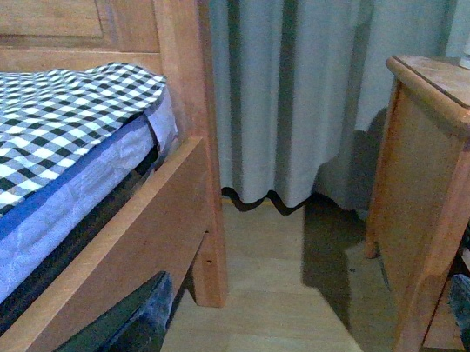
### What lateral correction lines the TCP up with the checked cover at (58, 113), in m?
Left: 0.217 m

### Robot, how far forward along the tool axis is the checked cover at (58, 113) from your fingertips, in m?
0.253 m

